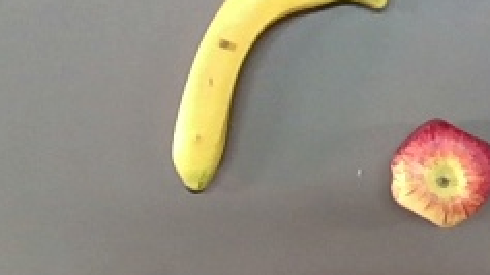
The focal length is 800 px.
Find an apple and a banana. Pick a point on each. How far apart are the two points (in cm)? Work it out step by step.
Apple: pixel (443, 170), depth ≈ 50.2 cm
Banana: pixel (240, 56), depth ≈ 52.7 cm
Offset in the image plane ≈ 14.9 cm
Depth offset = 52.7 - 50.2 = 2.5 cm
Straight-line distance = sqrt(offset in the image plane^2 + depth offset^2) = sqrt(14.9^2 + 2.5^2) = 15.1 cm
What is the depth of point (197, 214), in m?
0.571
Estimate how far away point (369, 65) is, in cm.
55.5
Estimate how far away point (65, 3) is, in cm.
55.7
